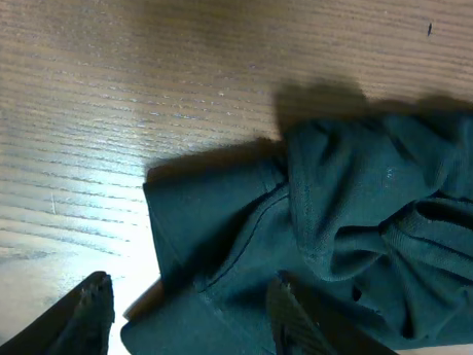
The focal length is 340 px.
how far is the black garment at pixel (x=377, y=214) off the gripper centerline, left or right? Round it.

right by 9 cm

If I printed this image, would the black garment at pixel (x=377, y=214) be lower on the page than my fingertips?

no

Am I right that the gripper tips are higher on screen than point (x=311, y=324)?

yes

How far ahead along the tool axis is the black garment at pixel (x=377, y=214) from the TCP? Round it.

7 cm

